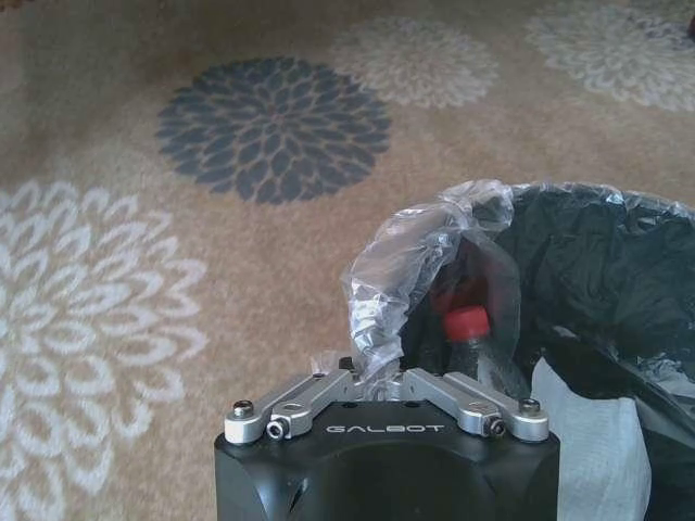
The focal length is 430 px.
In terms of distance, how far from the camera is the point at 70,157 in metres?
0.62

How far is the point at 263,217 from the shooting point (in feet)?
1.92

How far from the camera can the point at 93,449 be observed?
0.41 m

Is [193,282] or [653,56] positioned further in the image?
[653,56]

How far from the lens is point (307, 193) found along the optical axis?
619mm

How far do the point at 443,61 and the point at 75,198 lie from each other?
2.304ft

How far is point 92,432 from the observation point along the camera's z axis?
1.358 ft

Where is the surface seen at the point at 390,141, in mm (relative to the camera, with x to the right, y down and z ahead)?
(67, -205, 699)

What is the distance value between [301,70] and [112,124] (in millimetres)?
341

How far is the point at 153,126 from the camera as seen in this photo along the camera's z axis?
67.1cm

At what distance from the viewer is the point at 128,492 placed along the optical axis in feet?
1.27

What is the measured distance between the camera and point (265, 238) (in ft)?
1.86

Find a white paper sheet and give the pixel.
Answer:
(592, 445)

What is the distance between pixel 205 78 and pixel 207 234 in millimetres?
356

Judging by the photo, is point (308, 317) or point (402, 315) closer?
point (402, 315)

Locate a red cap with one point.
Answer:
(467, 325)

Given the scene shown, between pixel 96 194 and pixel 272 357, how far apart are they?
0.35m

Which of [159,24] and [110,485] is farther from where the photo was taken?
[159,24]

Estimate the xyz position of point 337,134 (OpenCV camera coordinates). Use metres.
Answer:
(-0.020, -0.217, 0.699)
